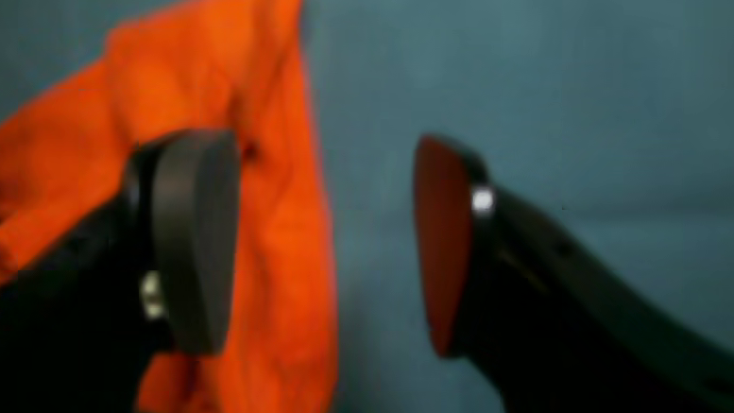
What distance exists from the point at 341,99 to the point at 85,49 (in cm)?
17.7

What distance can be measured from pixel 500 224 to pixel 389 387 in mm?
112

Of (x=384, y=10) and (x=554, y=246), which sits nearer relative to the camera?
(x=554, y=246)

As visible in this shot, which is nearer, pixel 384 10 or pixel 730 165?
pixel 730 165

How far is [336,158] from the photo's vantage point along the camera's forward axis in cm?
20.5

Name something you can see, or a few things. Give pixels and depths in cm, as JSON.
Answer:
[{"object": "t-shirt", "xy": [278, 187], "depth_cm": 20.3}]

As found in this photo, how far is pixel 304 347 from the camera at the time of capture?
0.632 ft

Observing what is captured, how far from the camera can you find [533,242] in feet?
0.259

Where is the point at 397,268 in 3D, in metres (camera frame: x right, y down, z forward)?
(0.010, 0.022, 0.187)

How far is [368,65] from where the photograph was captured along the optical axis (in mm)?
208

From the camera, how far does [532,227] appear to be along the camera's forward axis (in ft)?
0.272

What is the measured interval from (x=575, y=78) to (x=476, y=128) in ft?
0.116

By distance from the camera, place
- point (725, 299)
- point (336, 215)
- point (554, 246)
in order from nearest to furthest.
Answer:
point (554, 246), point (725, 299), point (336, 215)

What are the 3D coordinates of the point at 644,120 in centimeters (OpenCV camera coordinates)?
(8.5, -2.7, 16.8)

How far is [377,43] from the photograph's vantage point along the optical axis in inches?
8.20

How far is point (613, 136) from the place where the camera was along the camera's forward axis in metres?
0.170

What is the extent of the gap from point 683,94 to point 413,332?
0.369 feet

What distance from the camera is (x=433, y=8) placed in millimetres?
203
